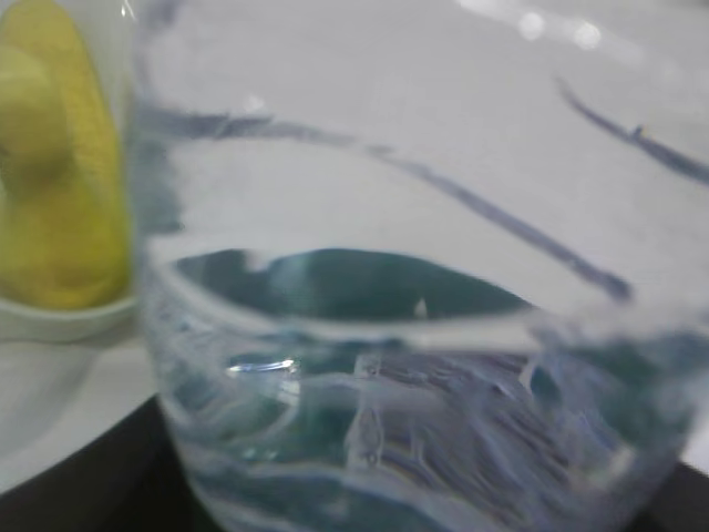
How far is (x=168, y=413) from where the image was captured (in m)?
0.091

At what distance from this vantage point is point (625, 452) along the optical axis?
8.1 centimetres

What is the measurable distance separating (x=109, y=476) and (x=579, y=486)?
66 millimetres

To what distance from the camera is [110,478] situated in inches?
2.86

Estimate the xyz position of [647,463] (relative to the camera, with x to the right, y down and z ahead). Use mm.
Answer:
(42, 31, 78)

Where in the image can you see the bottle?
(387, 333)

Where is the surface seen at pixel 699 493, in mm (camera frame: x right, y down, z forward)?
(43, 30, 68)

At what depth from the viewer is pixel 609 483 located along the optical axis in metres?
0.072

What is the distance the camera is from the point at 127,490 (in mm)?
70

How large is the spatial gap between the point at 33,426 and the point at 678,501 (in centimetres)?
15.9

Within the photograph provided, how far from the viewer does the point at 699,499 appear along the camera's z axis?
0.067 metres

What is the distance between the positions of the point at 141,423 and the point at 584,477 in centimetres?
6.8

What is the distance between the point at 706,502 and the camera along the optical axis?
0.066 metres

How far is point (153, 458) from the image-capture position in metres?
0.078
